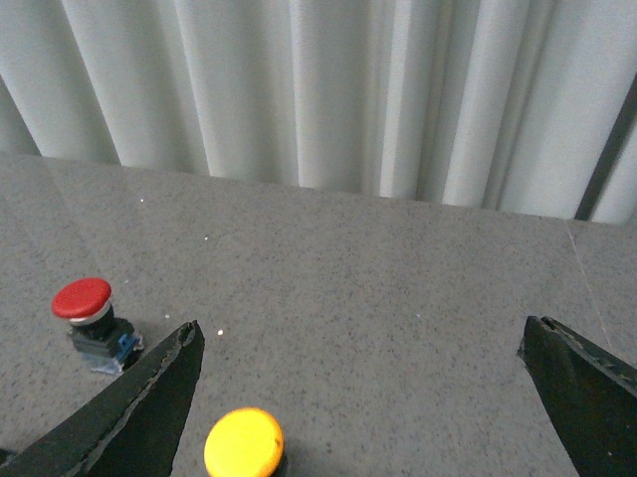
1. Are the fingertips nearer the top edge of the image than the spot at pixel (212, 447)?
Yes.
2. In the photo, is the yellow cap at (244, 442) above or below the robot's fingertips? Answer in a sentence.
In the photo, the yellow cap at (244, 442) is below the robot's fingertips.
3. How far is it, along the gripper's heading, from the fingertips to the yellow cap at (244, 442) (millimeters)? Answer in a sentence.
Along the tool axis, the yellow cap at (244, 442) sits beyond the tool tip by 44 millimeters.
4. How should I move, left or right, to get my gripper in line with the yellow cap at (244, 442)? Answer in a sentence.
To center on the yellow cap at (244, 442), the arm must translate left.
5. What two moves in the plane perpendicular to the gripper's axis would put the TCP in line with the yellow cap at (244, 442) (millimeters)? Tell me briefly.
Move 45 millimeters left and 115 millimeters down.
